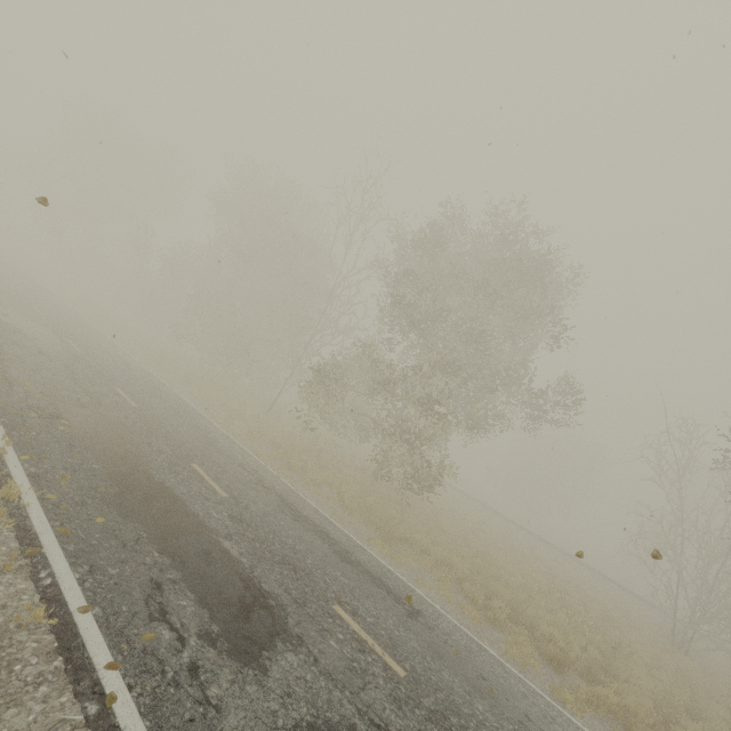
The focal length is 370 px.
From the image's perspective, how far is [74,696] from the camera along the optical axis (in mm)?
3334

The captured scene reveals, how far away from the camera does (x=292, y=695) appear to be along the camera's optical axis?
428 centimetres

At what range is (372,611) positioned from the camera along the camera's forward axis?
22.6 feet

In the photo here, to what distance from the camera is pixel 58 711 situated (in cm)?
318

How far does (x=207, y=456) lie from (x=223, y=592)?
545 centimetres

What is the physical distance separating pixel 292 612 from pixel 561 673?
26.3 ft

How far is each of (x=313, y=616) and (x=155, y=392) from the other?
11.3 metres

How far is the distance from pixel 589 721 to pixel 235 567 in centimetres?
827

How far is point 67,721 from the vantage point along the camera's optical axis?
10.3 feet

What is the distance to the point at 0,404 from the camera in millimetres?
7316

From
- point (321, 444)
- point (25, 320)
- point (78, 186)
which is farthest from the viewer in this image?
point (78, 186)

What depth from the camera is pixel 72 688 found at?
3.38 m

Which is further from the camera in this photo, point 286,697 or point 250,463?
point 250,463

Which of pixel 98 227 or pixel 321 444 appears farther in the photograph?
pixel 98 227

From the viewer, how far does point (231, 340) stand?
74.8ft

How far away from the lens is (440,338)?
16875 mm

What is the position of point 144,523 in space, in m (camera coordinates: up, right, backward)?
(-2.57, -3.60, -5.95)

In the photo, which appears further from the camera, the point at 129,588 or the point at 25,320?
the point at 25,320

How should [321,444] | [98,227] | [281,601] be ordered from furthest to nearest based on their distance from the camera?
[98,227] → [321,444] → [281,601]

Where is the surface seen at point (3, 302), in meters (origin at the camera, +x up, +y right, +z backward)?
(2.63, -14.98, -15.14)

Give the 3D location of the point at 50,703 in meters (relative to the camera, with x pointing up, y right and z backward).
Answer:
(-2.96, -2.76, -3.21)
